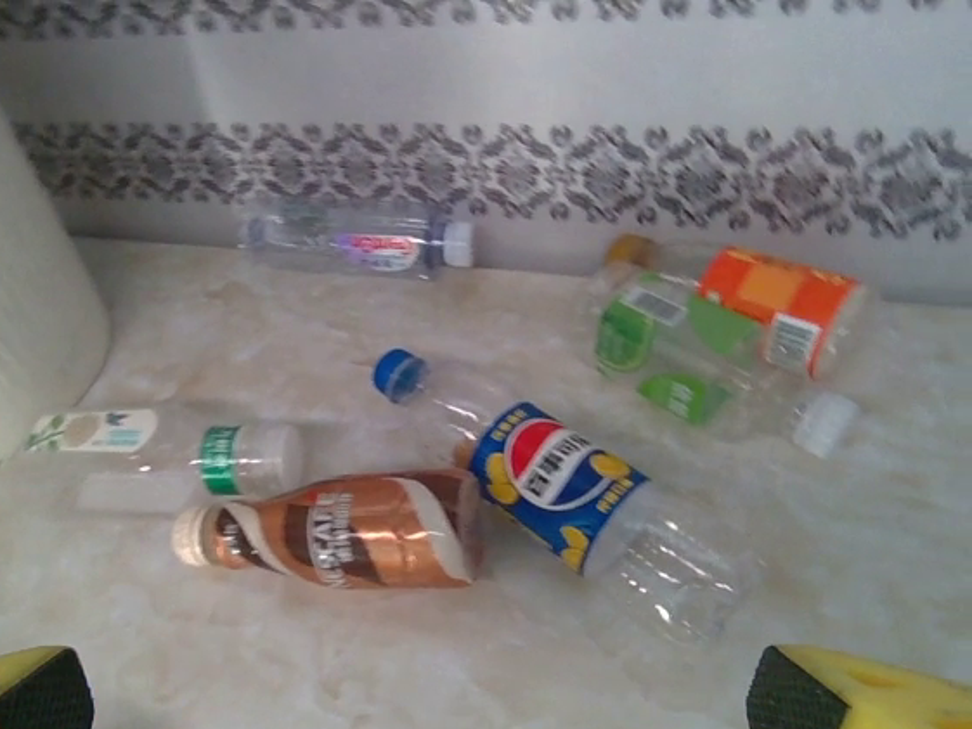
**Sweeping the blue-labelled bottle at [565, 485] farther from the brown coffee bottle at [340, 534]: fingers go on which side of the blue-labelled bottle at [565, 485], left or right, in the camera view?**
left

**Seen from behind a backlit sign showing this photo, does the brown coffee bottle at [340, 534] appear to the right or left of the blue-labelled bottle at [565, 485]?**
right

